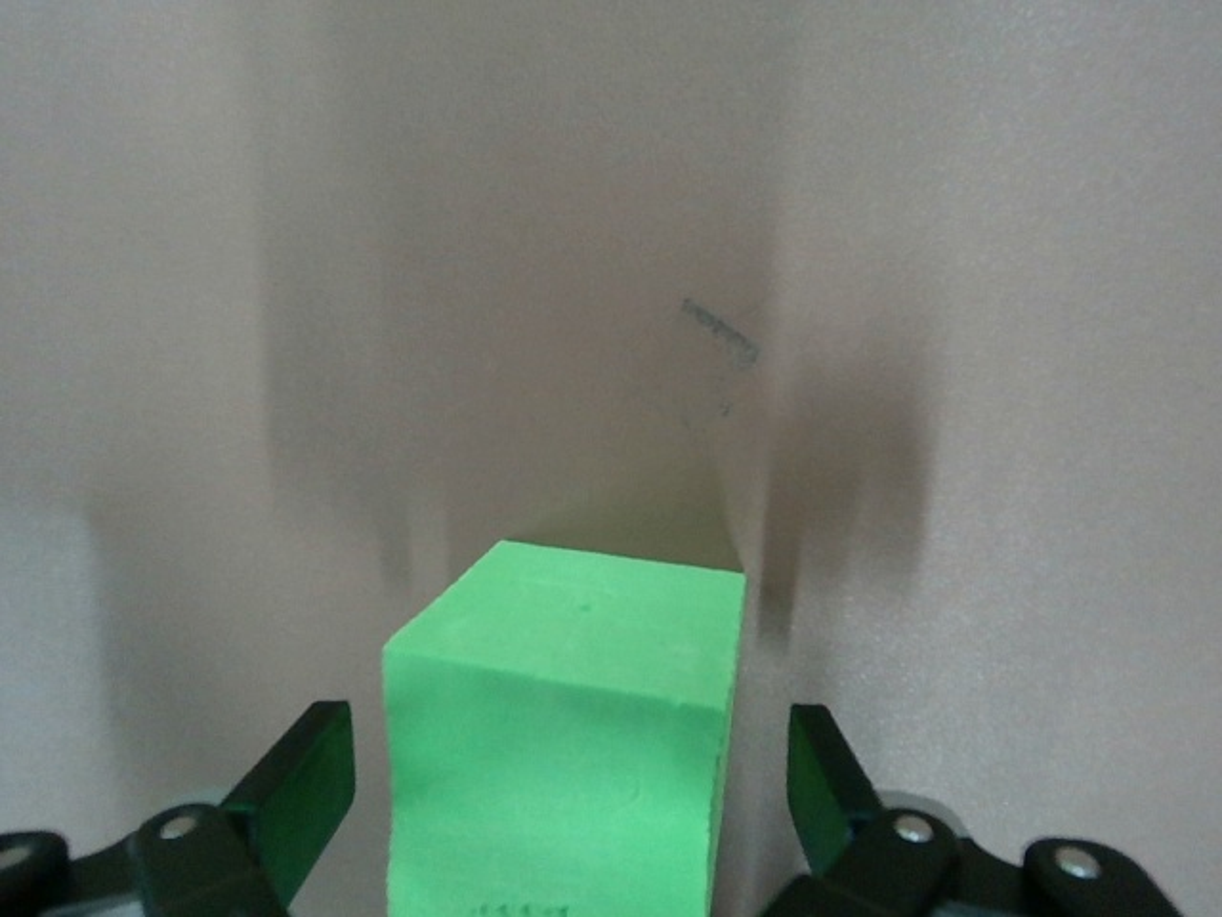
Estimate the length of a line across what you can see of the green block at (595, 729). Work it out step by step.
Physical size ~ 6.0 cm
Endpoints: (388, 729), (728, 729)
Size in the image = 728 - 388 = 340 px
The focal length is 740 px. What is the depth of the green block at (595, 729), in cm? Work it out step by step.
Depth = focal length * physical size / size in the image = 740 * 6.0 / 340 = 13.1 cm
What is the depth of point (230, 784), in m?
0.22
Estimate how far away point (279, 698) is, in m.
0.21
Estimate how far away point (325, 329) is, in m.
0.18
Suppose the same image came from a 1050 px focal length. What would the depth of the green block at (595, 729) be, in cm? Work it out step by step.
Depth = focal length * physical size / size in the image = 1050 * 6.0 / 340 = 18.5 cm
